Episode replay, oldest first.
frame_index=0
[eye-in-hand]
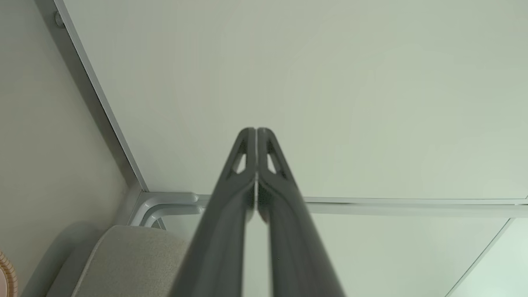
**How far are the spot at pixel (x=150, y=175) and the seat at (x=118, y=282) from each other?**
approximately 0.363 meters

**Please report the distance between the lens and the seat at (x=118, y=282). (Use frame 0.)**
approximately 0.553 meters

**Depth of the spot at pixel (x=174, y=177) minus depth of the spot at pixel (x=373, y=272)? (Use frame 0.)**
approximately -0.219 meters

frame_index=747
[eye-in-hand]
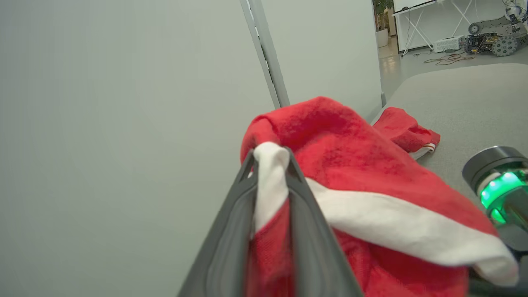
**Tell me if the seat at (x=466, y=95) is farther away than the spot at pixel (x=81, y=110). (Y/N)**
Y

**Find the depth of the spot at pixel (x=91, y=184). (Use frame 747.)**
approximately 0.370 meters

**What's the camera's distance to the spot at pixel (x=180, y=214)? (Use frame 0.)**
approximately 0.970 meters

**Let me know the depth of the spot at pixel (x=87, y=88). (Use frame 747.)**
approximately 0.350 meters

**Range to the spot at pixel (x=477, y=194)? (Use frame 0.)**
approximately 0.813 meters

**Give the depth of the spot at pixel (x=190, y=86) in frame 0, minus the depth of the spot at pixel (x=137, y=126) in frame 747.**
0.215 meters

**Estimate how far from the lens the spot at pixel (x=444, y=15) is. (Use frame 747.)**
approximately 2.832 meters

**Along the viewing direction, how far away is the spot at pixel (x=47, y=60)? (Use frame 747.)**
approximately 0.309 meters

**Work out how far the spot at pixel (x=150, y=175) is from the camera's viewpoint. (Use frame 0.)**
approximately 0.863 meters

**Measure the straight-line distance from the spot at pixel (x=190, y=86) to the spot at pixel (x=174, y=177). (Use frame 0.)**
approximately 0.346 meters

